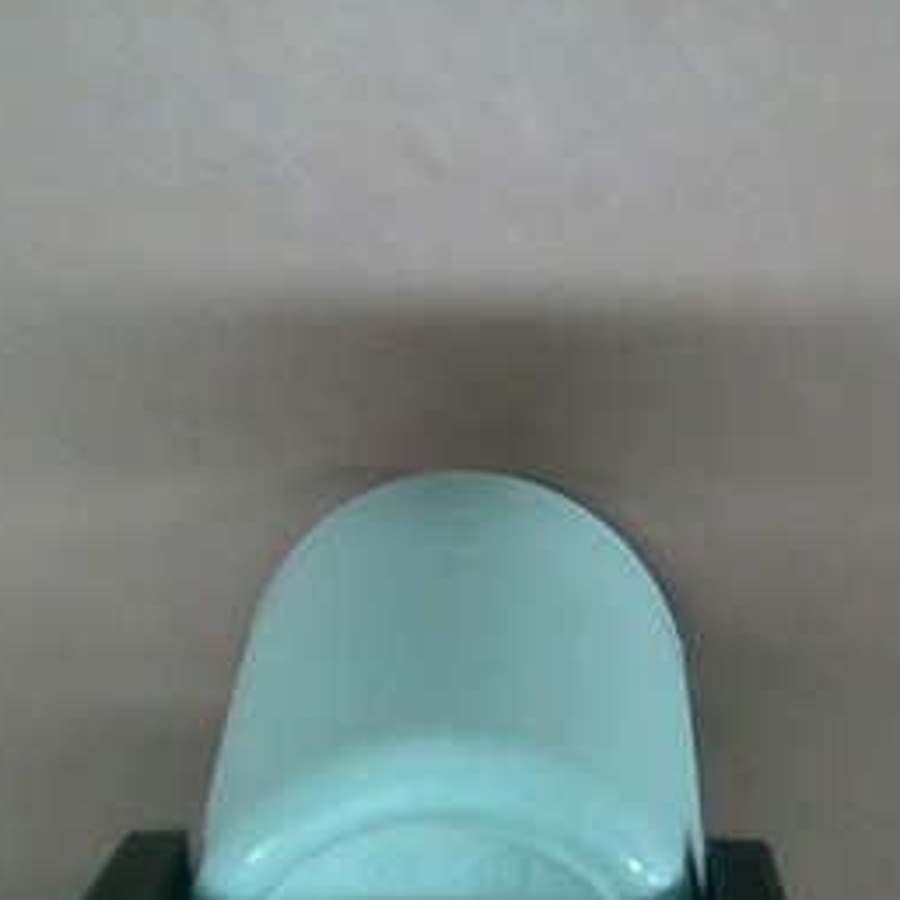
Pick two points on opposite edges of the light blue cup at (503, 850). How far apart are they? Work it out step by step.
Actual size ≈ 5.2 cm
Edge pixels: (204, 850), (698, 850)
Apparent size = 698 - 204 = 494 px
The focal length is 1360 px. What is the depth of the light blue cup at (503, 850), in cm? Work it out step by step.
Distance from the camera = focal length * actual size / apparent size = 1360 * 5.2 / 494 = 14.3 cm
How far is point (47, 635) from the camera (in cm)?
22.7
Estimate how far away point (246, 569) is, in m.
0.227
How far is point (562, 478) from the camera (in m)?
0.227
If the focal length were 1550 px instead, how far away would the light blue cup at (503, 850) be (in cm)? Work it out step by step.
Distance from the camera = focal length * actual size / apparent size = 1550 * 5.2 / 494 = 16.3 cm
